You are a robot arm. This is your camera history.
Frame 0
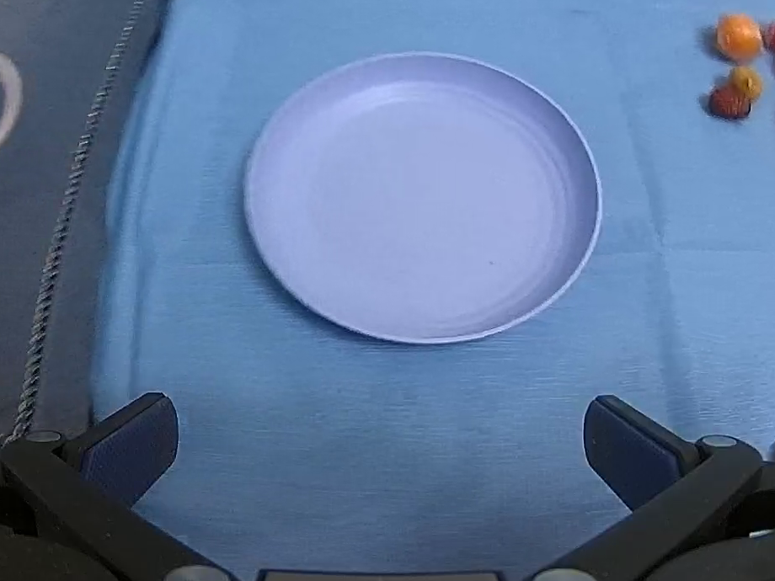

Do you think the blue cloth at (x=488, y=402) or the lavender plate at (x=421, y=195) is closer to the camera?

blue cloth

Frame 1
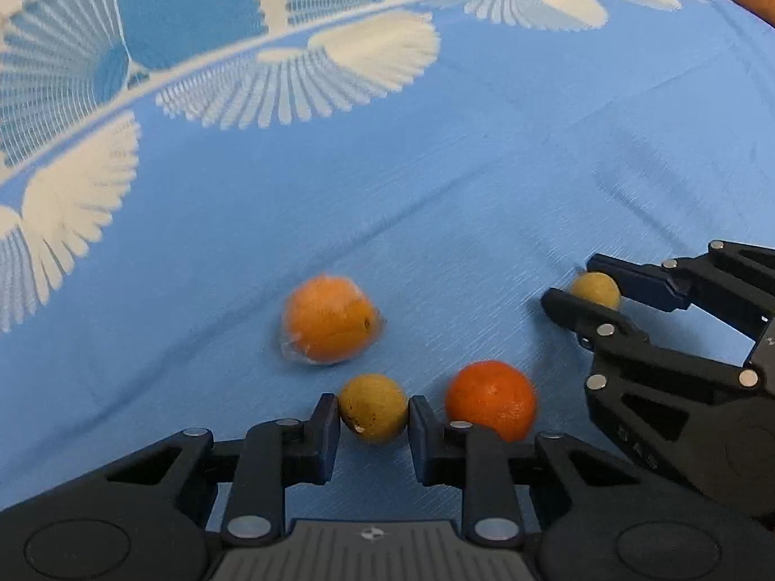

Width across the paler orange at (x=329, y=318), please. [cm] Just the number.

3.9

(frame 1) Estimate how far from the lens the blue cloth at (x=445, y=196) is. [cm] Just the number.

23.2

